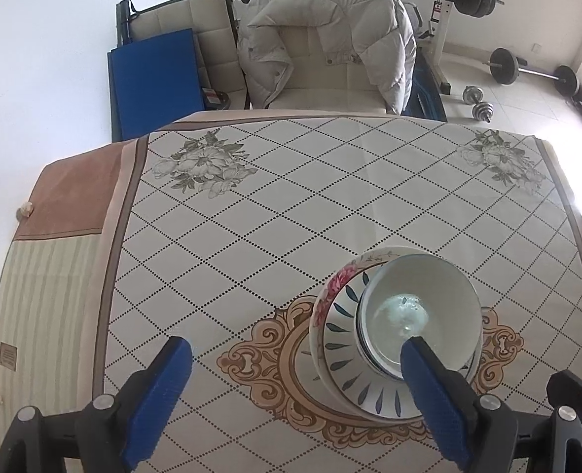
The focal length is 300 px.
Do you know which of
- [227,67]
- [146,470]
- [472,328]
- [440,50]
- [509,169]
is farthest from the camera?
[440,50]

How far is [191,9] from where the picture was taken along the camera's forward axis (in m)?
0.77

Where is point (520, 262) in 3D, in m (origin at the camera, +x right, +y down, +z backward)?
(0.349, 0.034, -0.361)

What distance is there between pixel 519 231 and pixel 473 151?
0.17 metres

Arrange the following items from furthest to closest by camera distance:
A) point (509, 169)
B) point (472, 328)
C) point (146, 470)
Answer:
point (509, 169), point (146, 470), point (472, 328)

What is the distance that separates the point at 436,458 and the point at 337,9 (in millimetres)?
1073

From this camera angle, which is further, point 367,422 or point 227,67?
point 227,67

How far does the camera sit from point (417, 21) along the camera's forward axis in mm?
1549

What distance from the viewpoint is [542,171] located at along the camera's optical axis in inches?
16.92

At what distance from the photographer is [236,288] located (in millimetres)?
389

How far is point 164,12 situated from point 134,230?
0.86 metres

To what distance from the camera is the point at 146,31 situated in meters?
0.80

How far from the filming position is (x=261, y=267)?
0.40m

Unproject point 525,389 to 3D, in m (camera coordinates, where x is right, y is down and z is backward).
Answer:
(0.322, 0.204, -0.279)

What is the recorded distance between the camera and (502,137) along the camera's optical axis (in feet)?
1.54

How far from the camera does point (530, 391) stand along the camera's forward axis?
0.907 feet

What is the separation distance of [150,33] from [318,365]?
1139mm

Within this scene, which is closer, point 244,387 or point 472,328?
point 472,328

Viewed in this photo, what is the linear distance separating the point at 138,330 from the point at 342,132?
0.45 m

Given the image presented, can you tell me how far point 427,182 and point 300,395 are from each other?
35.9cm

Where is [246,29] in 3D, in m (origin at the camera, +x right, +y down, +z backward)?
(-0.142, -0.666, -0.798)

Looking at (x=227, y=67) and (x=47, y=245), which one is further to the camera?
(x=227, y=67)

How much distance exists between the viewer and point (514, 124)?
1.44 meters
